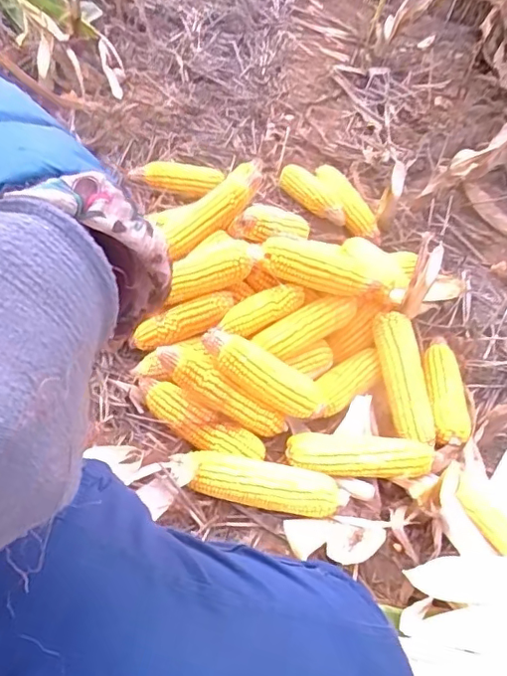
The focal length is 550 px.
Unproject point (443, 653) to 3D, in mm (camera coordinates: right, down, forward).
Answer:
(208, 345, 586)

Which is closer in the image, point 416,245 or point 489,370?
point 489,370

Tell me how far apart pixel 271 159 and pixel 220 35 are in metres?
0.52

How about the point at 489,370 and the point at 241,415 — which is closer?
the point at 241,415

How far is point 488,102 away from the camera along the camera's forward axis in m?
1.45

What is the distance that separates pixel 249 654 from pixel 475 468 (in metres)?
0.62

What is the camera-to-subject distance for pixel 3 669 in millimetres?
230

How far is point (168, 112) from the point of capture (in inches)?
52.17

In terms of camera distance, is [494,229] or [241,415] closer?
[241,415]

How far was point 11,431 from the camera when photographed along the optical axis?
0.410ft

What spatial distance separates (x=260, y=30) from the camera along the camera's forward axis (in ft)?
5.44

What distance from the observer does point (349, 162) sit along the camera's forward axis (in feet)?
4.16

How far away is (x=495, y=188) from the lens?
130.3cm

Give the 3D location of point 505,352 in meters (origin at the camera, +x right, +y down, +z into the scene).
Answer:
(0.401, 0.027, 0.921)

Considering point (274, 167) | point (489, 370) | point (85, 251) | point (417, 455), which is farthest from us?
point (274, 167)

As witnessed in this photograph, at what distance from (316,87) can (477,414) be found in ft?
3.36

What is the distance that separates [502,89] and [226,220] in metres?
0.89

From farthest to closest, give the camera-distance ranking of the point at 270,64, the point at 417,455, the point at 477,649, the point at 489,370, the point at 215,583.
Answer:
the point at 270,64
the point at 489,370
the point at 417,455
the point at 477,649
the point at 215,583

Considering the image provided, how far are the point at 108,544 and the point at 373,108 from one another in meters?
1.45

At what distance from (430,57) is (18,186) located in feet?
5.40

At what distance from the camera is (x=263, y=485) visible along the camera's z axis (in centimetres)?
67.0

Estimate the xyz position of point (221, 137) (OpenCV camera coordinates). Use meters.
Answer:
(-0.076, -0.444, 1.297)

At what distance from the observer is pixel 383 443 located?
29.47 inches
